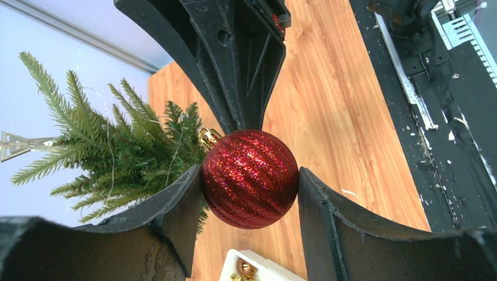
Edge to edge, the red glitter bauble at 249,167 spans 5.0 cm.
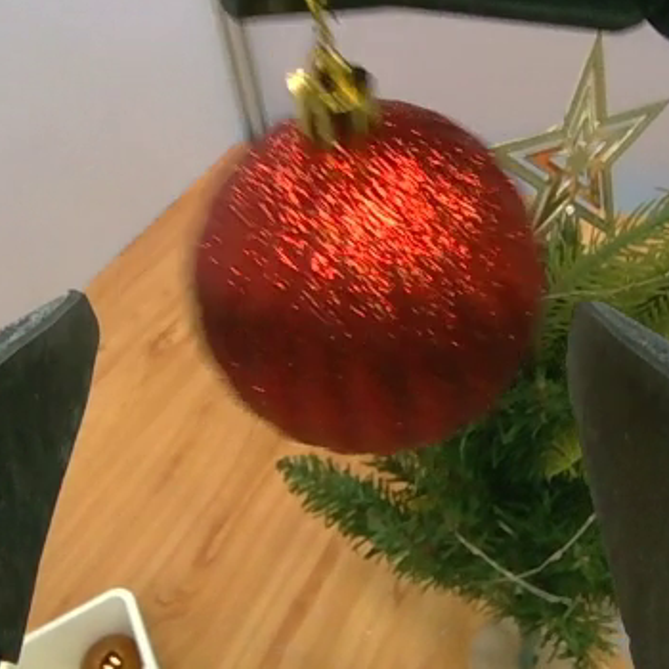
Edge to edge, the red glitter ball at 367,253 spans 4.8 cm.
